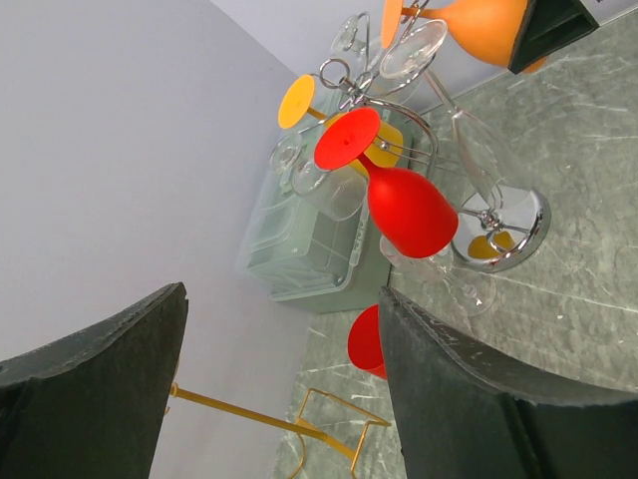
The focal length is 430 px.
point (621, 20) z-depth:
68 cm
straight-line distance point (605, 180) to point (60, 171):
78 cm
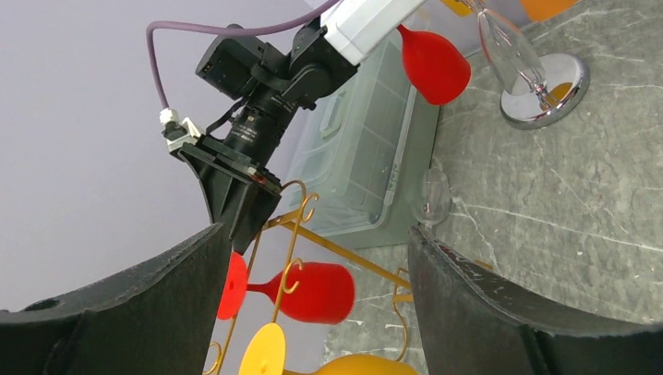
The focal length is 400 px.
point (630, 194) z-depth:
50 cm
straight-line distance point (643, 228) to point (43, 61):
88 cm
